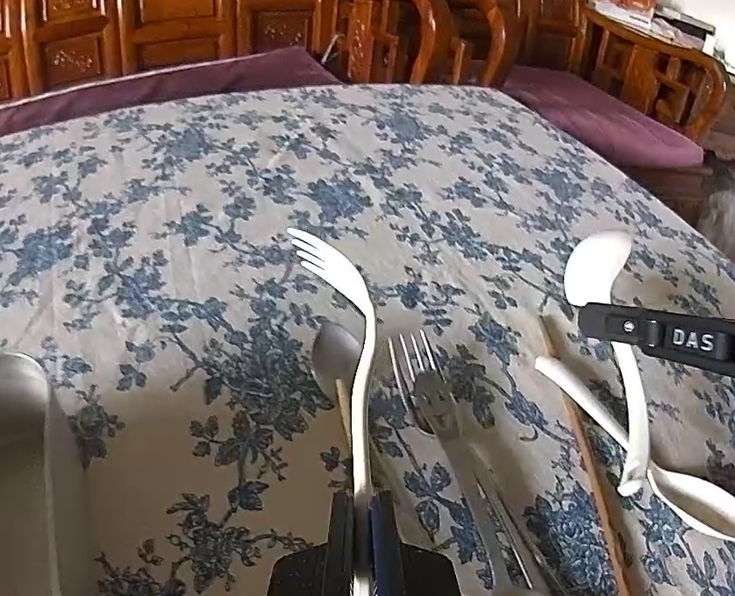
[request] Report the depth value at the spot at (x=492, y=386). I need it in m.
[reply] About 0.284 meters.
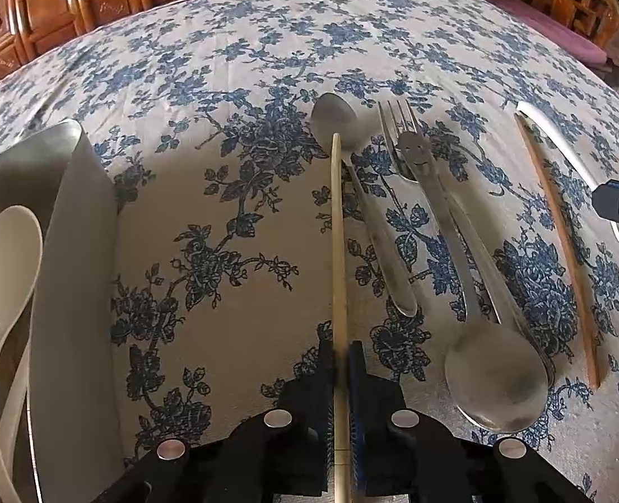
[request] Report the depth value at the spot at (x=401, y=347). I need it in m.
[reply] About 0.130 meters.
